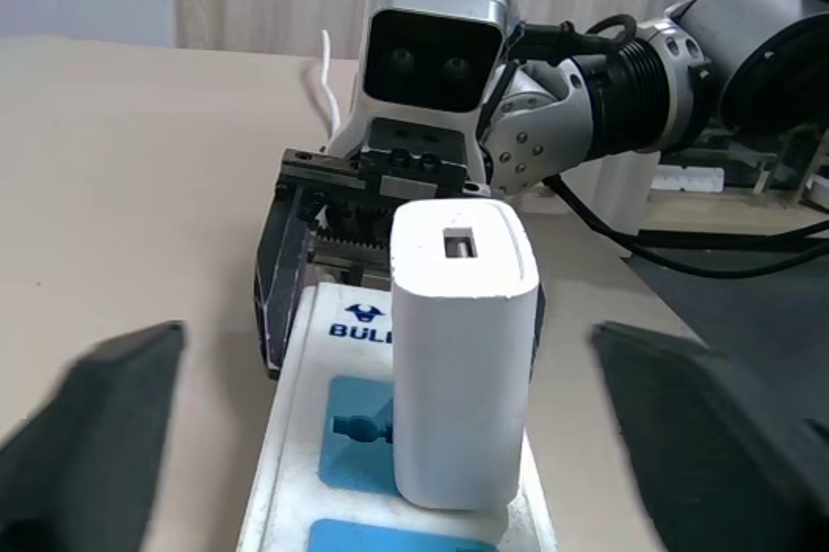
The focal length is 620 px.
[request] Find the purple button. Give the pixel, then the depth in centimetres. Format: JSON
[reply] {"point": null, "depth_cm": null}
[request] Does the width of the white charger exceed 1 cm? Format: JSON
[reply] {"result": true}
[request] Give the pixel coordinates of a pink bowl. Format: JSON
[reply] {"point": null}
